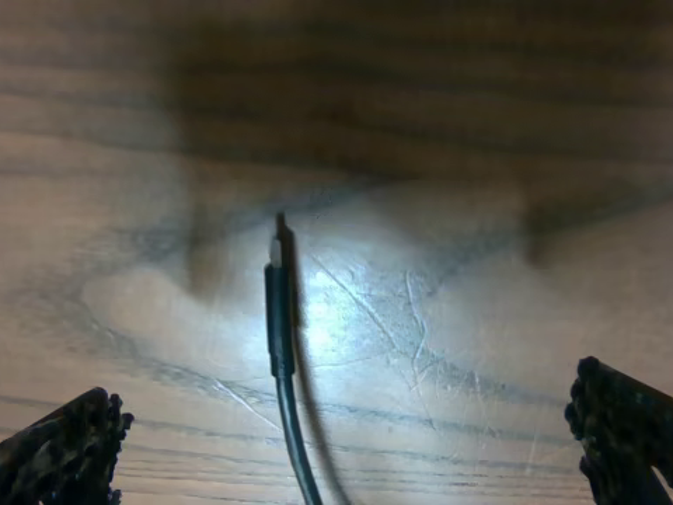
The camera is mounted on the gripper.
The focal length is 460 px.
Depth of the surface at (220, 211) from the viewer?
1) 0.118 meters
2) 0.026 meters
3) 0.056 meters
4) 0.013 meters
1)
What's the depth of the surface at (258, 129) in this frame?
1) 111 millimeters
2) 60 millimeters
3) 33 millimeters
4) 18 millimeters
1)
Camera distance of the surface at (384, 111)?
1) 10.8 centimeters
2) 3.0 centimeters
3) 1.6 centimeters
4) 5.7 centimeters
1)
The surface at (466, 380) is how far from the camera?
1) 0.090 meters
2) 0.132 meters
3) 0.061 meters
2)
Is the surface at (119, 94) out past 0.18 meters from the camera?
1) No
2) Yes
1)
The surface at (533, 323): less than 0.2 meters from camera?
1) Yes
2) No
1)
